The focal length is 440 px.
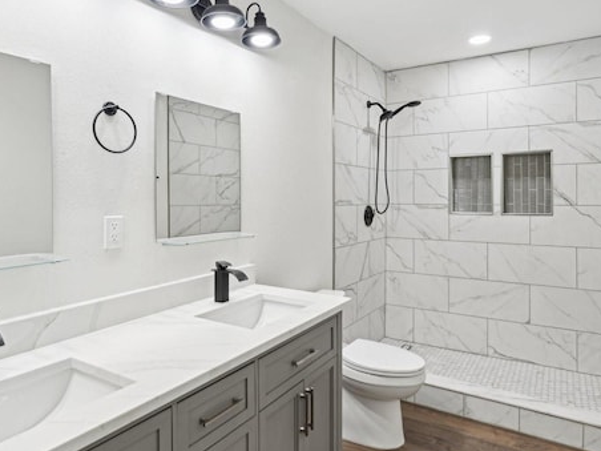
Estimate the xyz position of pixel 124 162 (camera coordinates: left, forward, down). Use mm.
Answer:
(670, 1667, -242)

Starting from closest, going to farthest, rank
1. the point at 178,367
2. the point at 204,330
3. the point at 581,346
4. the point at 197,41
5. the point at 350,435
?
the point at 178,367
the point at 204,330
the point at 197,41
the point at 350,435
the point at 581,346

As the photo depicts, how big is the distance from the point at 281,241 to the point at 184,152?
882mm

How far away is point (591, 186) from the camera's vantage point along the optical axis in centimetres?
310

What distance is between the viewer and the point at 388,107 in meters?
3.86

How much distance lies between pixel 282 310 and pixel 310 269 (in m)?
0.80

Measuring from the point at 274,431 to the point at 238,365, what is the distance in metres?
0.38

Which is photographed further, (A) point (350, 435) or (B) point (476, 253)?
(B) point (476, 253)

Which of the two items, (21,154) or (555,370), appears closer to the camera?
(21,154)

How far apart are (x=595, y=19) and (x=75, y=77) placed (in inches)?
121

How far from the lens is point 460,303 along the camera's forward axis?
3657 mm

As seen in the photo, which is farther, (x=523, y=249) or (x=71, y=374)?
(x=523, y=249)

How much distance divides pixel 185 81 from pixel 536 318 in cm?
305

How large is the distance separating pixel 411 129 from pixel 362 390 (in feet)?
7.35

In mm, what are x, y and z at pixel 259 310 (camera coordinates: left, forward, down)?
(190, 2114, 396)

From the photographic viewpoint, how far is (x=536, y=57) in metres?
3.22

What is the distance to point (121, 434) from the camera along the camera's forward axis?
1048 millimetres

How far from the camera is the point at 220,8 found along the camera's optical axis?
5.93ft

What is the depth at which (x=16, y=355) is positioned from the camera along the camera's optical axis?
4.46ft

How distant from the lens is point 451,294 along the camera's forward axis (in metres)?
3.69

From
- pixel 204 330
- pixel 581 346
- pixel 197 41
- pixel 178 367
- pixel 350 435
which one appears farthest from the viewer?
pixel 581 346

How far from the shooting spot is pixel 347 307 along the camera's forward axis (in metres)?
3.31

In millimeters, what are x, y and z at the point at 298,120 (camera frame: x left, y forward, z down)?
(11, 2689, -662)
